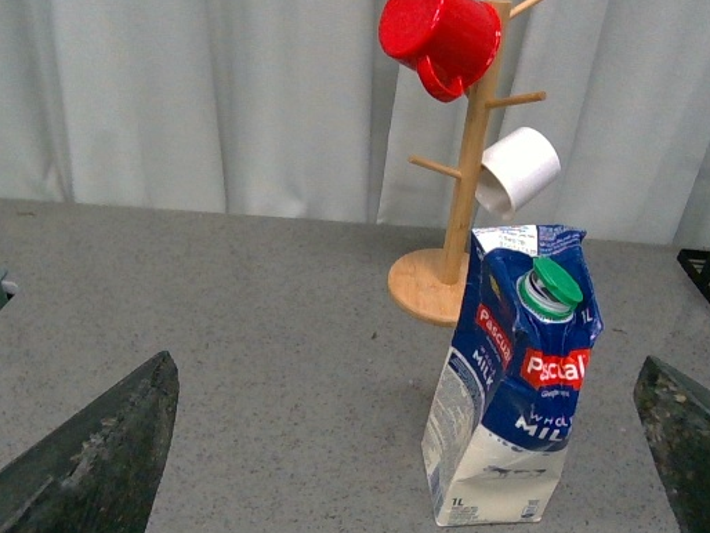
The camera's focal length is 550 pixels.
longest side of the small white cup at pixel (521,163): 3.4 inches
the small white cup at pixel (521,163)_width: 2.4 inches
the red mug at pixel (441,32) depth (from camera): 15.5 inches
